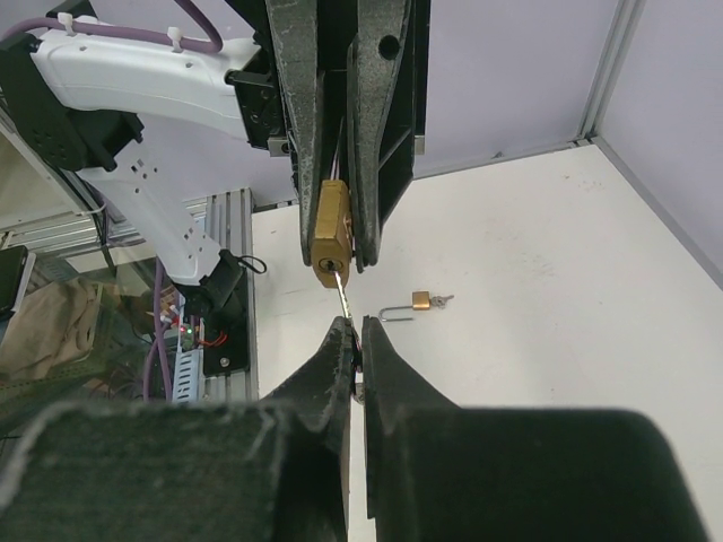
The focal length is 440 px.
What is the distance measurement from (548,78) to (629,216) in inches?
12.02

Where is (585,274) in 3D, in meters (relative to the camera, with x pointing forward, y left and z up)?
(0.692, -0.352, -0.001)

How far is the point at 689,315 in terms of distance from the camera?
63.1 cm

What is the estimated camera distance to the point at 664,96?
0.723 m

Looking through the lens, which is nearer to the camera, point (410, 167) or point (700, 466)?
point (410, 167)

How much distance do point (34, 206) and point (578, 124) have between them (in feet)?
7.910

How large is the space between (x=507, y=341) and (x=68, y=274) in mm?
963

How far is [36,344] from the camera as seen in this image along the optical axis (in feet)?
3.005

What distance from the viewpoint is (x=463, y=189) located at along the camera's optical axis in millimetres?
837

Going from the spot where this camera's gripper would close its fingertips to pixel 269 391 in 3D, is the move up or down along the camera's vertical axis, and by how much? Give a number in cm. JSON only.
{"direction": "down", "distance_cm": 15.0}

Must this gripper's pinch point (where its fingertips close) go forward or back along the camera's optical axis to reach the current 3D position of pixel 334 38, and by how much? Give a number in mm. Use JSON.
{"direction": "forward", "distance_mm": 35}

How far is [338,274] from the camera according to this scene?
0.150m

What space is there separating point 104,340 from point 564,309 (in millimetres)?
933

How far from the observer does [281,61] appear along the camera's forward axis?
165 mm

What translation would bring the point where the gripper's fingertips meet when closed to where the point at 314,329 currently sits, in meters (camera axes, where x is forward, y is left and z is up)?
(0.534, 0.074, -0.068)

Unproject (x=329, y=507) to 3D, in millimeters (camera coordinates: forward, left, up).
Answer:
(60, 5, -32)

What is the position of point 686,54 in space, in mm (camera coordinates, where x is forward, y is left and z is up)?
(668, -495, 336)

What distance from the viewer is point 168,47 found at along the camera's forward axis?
1.078 ft

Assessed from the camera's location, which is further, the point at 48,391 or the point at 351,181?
the point at 48,391

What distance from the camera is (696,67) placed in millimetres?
655

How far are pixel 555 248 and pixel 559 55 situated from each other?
1.211ft

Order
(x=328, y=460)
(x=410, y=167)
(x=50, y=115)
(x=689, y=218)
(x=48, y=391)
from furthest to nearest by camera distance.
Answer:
(x=48, y=391), (x=689, y=218), (x=50, y=115), (x=410, y=167), (x=328, y=460)

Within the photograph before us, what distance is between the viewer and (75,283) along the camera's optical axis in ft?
3.349

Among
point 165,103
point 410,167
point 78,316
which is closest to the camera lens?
point 410,167

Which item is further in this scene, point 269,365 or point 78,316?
point 78,316

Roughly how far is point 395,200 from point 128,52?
0.269 metres

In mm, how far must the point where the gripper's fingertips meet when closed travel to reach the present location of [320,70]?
98
